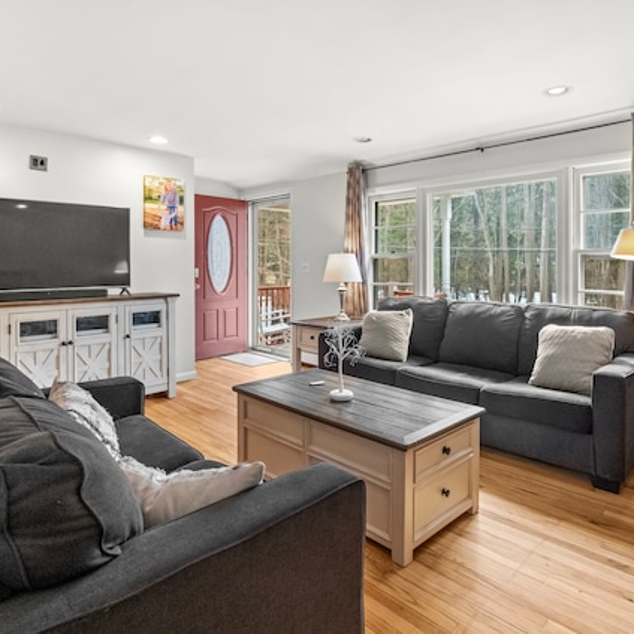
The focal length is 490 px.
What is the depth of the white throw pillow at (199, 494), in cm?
113.5
